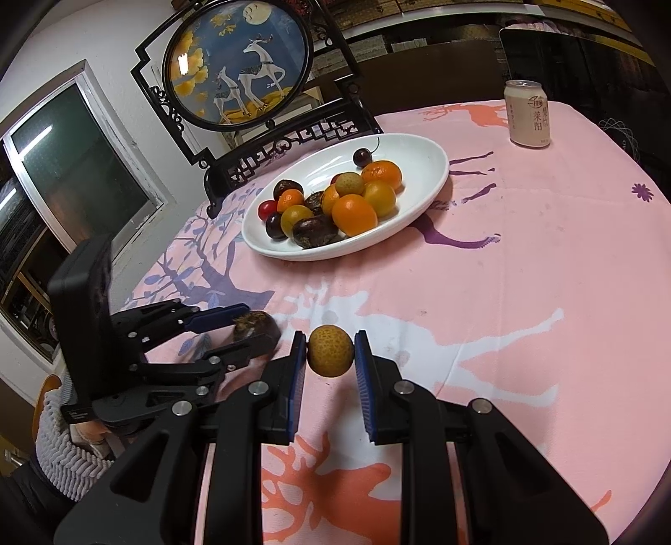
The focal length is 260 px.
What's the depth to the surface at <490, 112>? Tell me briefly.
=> Roughly 345 millimeters from the viewpoint.
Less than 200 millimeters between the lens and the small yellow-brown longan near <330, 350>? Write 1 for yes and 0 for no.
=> 1
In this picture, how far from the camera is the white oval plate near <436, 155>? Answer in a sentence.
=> The white oval plate near <436, 155> sits about 251 millimeters away.
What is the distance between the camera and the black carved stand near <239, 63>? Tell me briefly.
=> Close to 341 millimeters.
